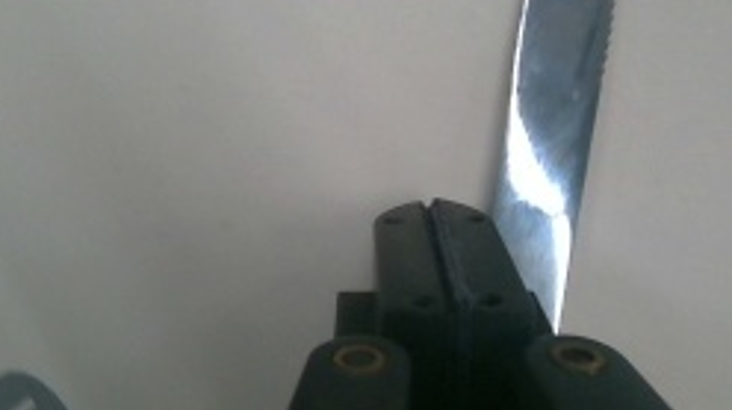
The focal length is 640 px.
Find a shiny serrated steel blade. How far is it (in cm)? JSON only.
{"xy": [565, 13], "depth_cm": 11.7}
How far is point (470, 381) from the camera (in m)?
0.076
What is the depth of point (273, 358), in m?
0.114
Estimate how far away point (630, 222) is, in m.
0.112
